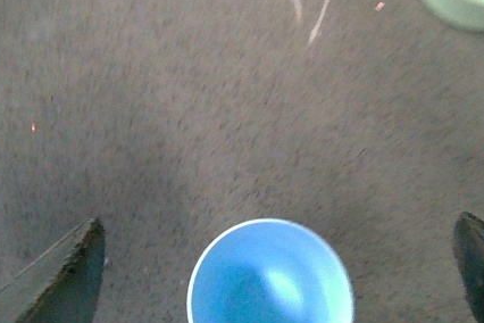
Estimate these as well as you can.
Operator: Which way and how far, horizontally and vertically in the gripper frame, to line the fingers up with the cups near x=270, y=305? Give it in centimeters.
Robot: right 1.2 centimeters and down 17.5 centimeters
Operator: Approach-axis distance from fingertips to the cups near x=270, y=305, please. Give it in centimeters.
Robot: 11.8 centimeters
